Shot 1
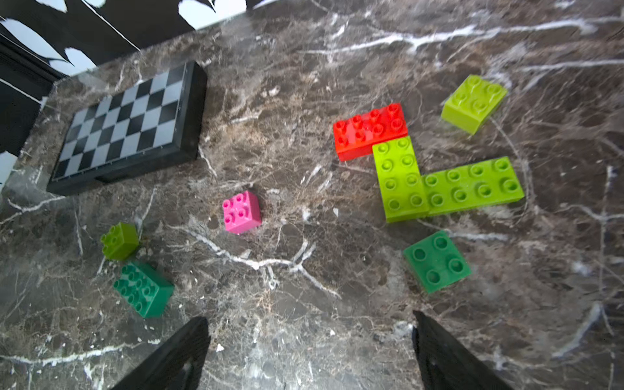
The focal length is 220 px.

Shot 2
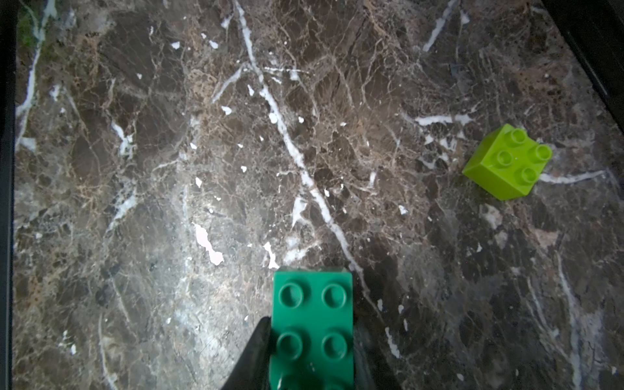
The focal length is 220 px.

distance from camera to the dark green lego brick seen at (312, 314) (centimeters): 8
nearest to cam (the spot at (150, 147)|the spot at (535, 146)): spot at (535, 146)
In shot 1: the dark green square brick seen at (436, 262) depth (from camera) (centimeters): 15
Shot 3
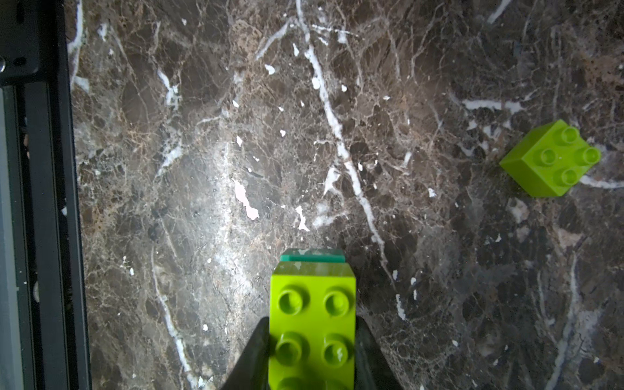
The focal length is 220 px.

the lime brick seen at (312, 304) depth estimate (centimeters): 8
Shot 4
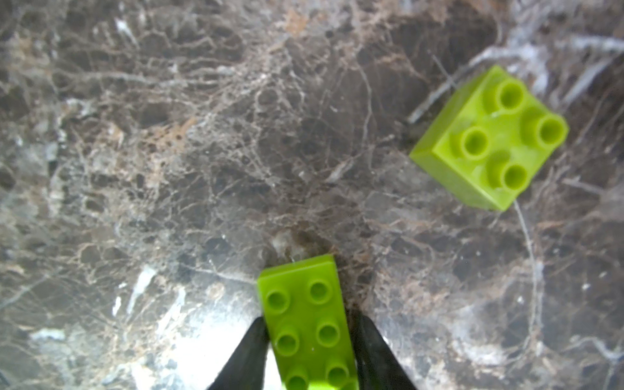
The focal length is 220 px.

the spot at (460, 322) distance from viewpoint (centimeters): 10
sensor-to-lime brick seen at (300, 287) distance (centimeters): 8
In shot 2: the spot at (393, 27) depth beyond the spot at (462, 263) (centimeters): 3
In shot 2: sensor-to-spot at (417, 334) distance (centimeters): 14
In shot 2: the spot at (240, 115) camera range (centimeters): 16
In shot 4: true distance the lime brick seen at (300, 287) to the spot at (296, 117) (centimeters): 6
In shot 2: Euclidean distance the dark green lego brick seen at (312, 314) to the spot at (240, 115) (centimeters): 14
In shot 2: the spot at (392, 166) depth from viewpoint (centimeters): 15
